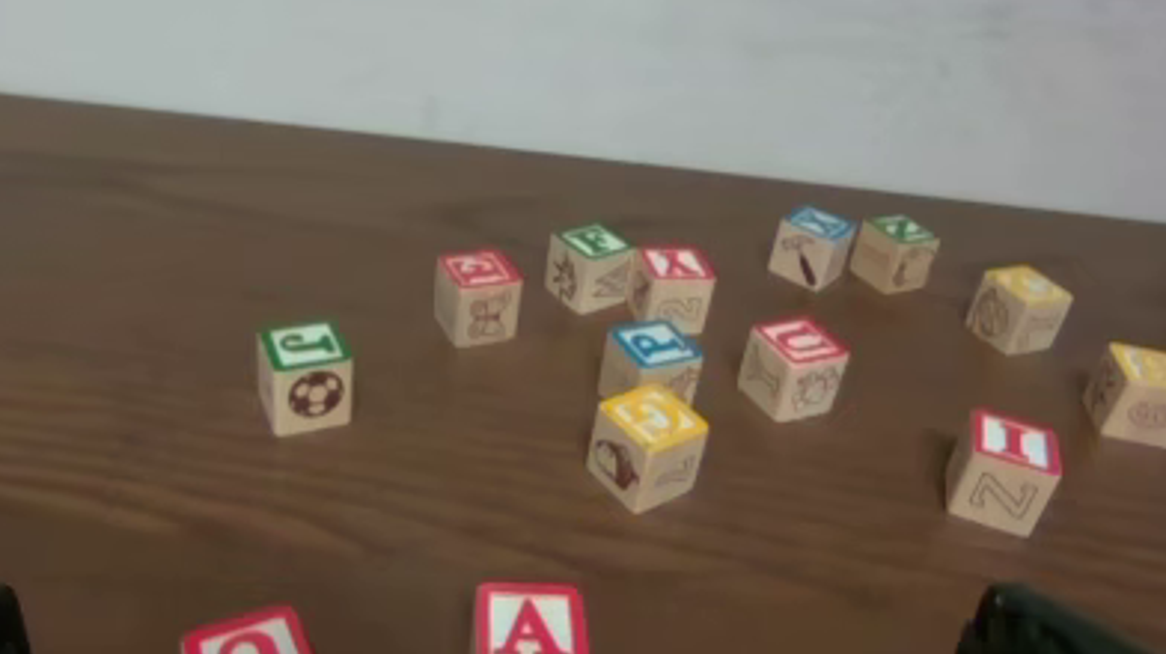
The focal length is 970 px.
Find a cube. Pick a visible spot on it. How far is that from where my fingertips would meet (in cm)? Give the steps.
Where the fingertips would meet: at (479, 639), depth ≈ 9.5 cm
Cube: at (649, 432), depth ≈ 34.2 cm
Ahead = object depth - fingertip depth = 34.2 - 9.5 = 24.7 cm
Right of the fingertips ≈ 5.8 cm
Down from the fingertips ≈ 1.4 cm
Distance = √(ahead² + right² + down²) = √(24.7² + 5.8² + 1.4²) = 25.4 cm
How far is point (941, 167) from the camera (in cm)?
61.4
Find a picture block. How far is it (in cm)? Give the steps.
Position in the image: (307, 367)
Edge pixels: (306, 325), (306, 432)
Span in pixels = 432 - 325 = 107 px
Real span ≈ 4.1 cm
Distance from the camera = focal length · real span / span in pixels = 970 · 4.1 / 107 = 37.2 cm
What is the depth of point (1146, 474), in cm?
39.7
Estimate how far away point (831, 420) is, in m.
0.41
